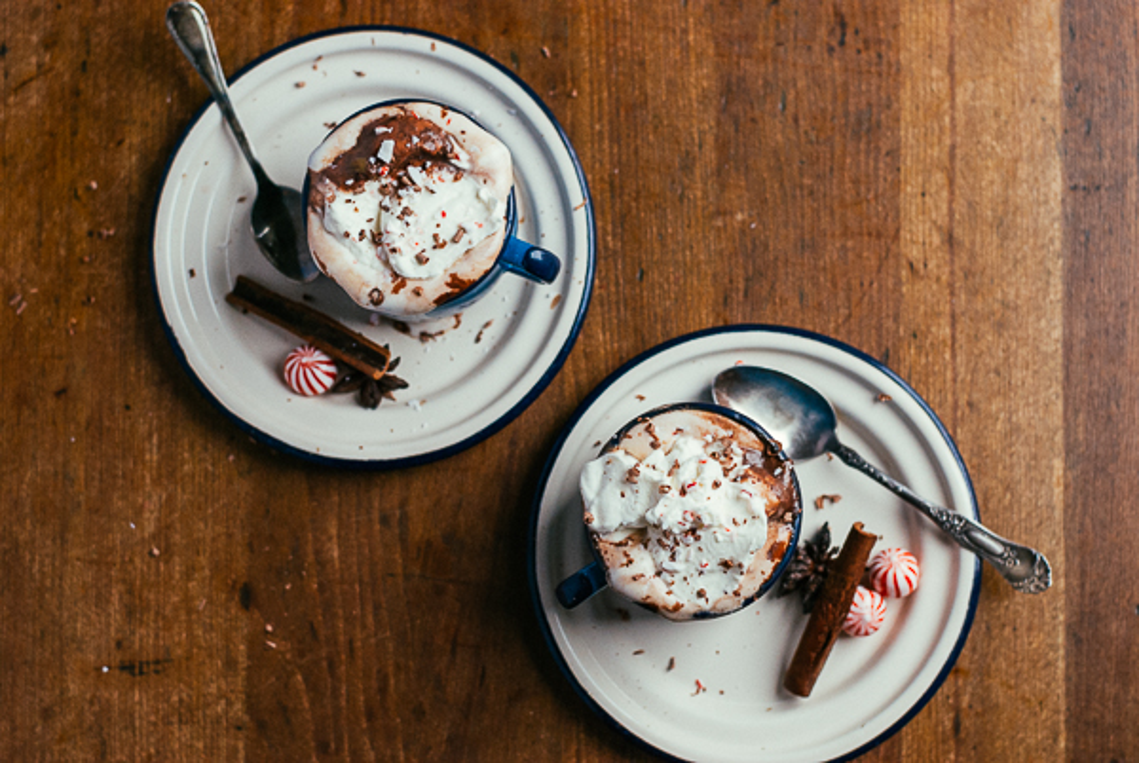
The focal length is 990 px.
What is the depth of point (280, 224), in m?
0.429
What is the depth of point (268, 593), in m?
0.451
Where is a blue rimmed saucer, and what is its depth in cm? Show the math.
Pixel: (433, 369)
Edges: (205, 107), (528, 403)
Size in pixels = √((528 − 205)² + (403 − 107)²) = 438 px
True size ≈ 19.0 cm
Depth = focal length × true size / size in pixels = 990 × 19.0 / 438 = 42.9 cm
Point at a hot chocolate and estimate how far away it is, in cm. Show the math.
Pixel: (690, 513)
Edges: (581, 479), (790, 543)
Size in pixels = √((790 − 581)² + (543 − 479)²) = 219 px
True size ≈ 8.2 cm
Depth = focal length × true size / size in pixels = 990 × 8.2 / 219 = 37.1 cm
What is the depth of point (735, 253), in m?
0.455
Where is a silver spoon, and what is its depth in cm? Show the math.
Pixel: (819, 439)
Edges: (720, 374), (1050, 583)
Size in pixels = √((1050 − 720)² + (583 − 374)²) = 391 px
True size ≈ 16.6 cm
Depth = focal length × true size / size in pixels = 990 × 16.6 / 391 = 42.0 cm
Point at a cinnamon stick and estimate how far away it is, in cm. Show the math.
Pixel: (830, 612)
Edges: (794, 693), (860, 522)
Size in pixels = √((860 − 794)² + (693 − 522)²) = 183 px
True size ≈ 7.7 cm
Depth = focal length × true size / size in pixels = 990 × 7.7 / 183 = 41.7 cm
